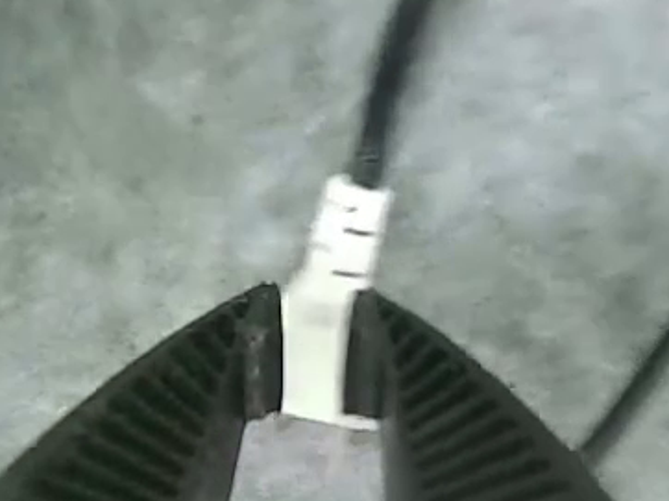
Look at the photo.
### How far away does the small white plug at (344, 230) sit from the point where this was shot? Measure in cm. Tell me briefly.
The small white plug at (344, 230) sits about 13.3 centimetres away.

### Straight-line distance, pixel (257, 346) to the small white plug at (344, 230)? Measure in cm. Tell me briefly.
They're about 2.8 centimetres apart.

### Please give distance of pixel (503, 113) from pixel (328, 355). Measure in cm. Tell me briefly.
Straight line: 4.5 centimetres.

### Compute the depth of pixel (169, 119) in camera coordinates. Measure in cm. Tell me briefly.
About 12.6 centimetres from the camera.

### Tell me the distance from the viewpoint to pixel (248, 357). Measure in cm. Tell me briefly.
11.4 centimetres or so.

### pixel (126, 256) further than 6 centimetres from cam
(Y/N)
Y.

### Compute the depth of pixel (328, 355) in camera coordinates. Measure in cm. Tell me briefly.
Looks like 12.7 centimetres.

### What's the camera depth reading for pixel (56, 211)? Measure in cm. Tell me briefly.
Looks like 13.2 centimetres.

